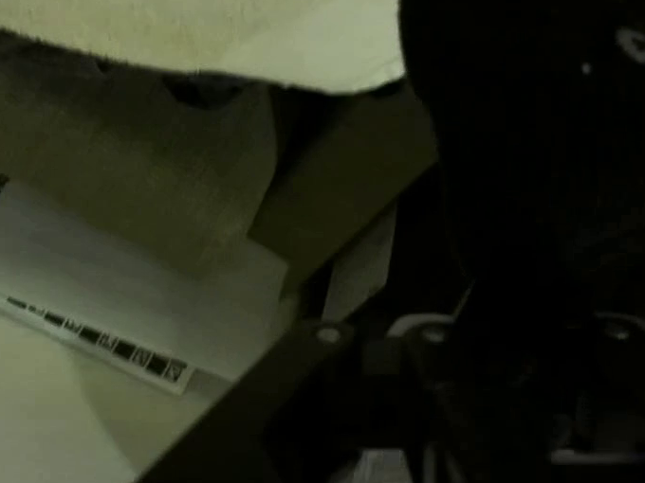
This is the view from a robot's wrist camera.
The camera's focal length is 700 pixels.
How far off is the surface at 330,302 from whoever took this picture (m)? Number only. 0.860
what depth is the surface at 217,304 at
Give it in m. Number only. 0.787
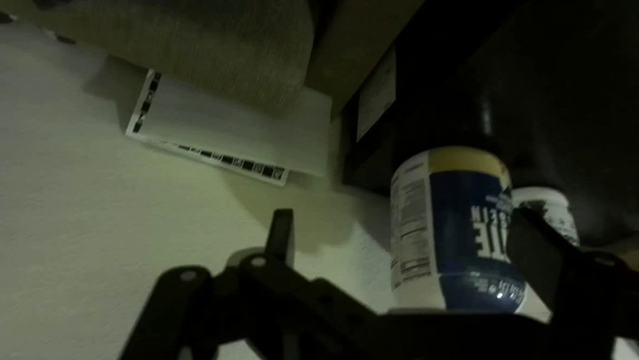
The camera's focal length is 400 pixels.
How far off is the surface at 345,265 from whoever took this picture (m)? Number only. 0.766
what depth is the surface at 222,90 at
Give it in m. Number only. 0.680
